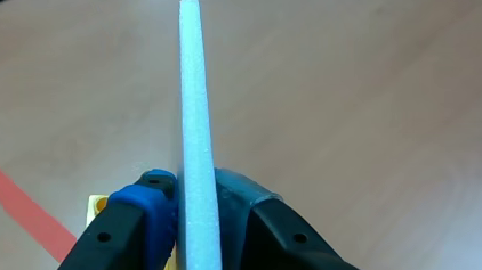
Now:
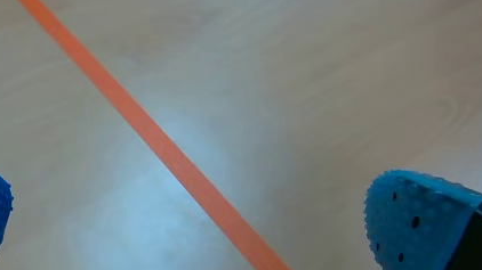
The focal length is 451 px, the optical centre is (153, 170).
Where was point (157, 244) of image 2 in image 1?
out of view
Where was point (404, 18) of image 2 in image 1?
[367, 79]
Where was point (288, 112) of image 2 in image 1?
hidden
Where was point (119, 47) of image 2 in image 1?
[45, 165]
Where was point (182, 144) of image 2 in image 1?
out of view
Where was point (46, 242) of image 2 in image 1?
out of view
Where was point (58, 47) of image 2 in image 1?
out of view
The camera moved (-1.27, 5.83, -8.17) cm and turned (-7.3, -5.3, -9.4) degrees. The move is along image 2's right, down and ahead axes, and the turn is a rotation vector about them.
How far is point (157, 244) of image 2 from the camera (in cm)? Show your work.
Match in image 1: out of view, so can't triangulate
Depth by eye ≈ 30.9 cm
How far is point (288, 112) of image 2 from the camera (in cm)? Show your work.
Match in image 1: hidden, so can't triangulate
Depth by eye ≈ 37.7 cm
